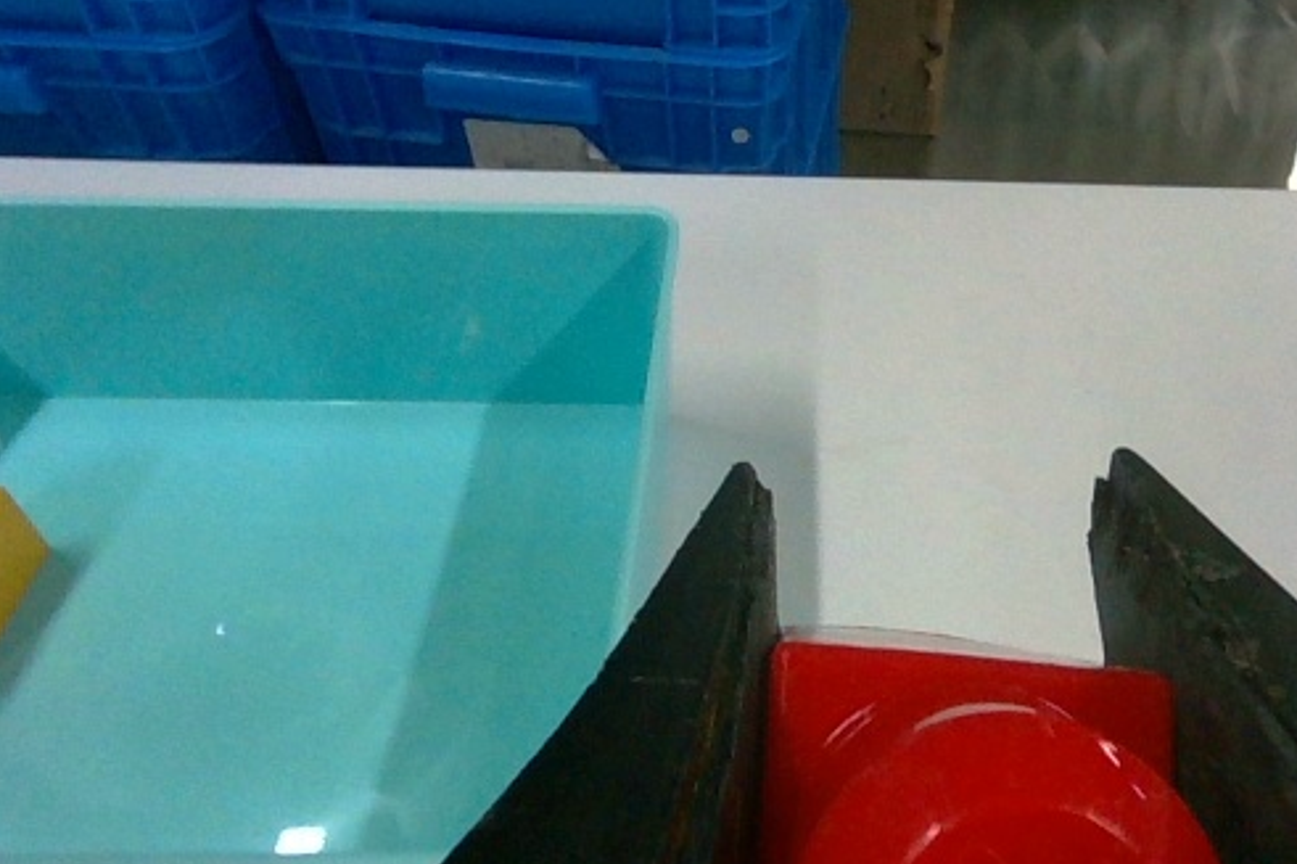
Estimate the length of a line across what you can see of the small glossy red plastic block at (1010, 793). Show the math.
Real span: about 2.8 cm
Opposite edges: (764, 793), (1174, 793)
Apparent span = 1174 - 764 = 410 px
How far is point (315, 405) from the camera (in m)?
0.454
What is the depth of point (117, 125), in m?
0.628
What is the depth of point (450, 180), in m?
0.586
